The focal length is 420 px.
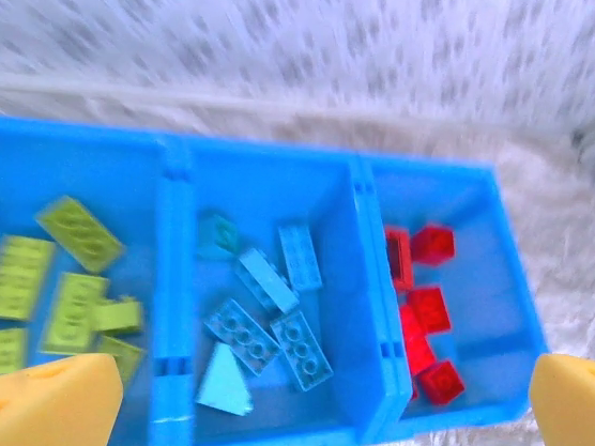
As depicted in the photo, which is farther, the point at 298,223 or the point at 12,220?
the point at 298,223

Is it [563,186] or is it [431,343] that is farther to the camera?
[563,186]

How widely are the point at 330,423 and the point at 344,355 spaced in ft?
0.191

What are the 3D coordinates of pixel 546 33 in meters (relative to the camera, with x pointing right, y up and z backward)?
(0.303, 0.231, -0.490)

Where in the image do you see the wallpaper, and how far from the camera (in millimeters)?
[345, 37], 462 millimeters

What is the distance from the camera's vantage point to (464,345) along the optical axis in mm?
423

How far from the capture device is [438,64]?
1.697ft

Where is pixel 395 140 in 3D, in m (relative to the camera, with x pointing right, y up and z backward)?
(0.132, 0.111, -0.560)

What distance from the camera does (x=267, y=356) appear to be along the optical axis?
366 mm

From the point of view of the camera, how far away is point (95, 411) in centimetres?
8.7

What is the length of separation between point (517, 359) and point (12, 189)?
17.46 inches

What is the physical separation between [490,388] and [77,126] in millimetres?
418

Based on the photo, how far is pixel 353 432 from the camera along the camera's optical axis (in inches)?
12.86

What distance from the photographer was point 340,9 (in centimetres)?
42.6

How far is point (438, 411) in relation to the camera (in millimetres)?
372

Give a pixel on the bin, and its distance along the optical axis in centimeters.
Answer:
[171, 317], 27.1 centimeters

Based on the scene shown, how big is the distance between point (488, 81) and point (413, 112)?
107 millimetres

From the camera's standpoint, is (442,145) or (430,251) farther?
(442,145)

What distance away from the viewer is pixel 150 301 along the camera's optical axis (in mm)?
372
